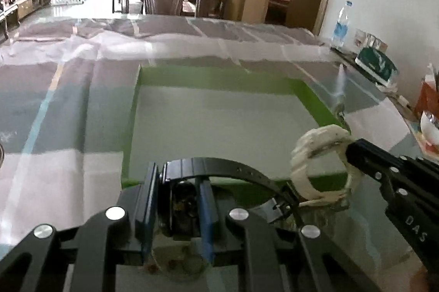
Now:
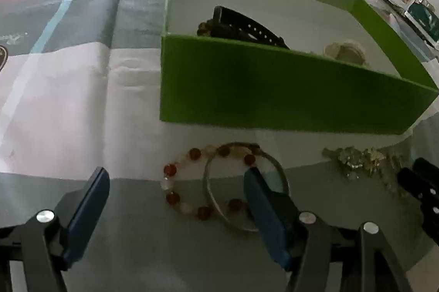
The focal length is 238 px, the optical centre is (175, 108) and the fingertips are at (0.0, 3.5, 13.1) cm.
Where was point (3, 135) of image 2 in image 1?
[12, 218]
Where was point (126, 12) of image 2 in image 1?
[94, 115]
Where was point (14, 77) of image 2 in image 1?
[12, 173]
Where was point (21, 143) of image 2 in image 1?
[26, 225]
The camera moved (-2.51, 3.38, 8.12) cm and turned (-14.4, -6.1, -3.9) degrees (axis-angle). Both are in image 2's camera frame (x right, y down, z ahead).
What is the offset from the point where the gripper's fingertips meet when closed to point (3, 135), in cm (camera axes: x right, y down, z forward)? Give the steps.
Same point in image 1: (12, 218)
Lens distortion: too large to triangulate
Depth ~ 14.9 cm
Right of the camera ~ -13.4 cm
Down from the camera ~ 2.0 cm
Offset = (right, down, depth) - fingertips = (-13.4, 2.0, 14.9) - (0.0, 3.5, 13.1) = (-13.4, -1.5, 1.8) cm
Between the fingers? no
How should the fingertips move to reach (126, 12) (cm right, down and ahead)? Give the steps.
Same point in image 1: (94, 115)
Lens distortion: too large to triangulate
Depth ~ 26.7 cm
Right of the camera ~ -5.9 cm
Down from the camera ~ -11.7 cm
Offset = (right, down, depth) - fingertips = (-5.9, -11.7, 26.7) - (0.0, 3.5, 13.1) = (-5.9, -15.2, 13.6) cm
Between the fingers? no
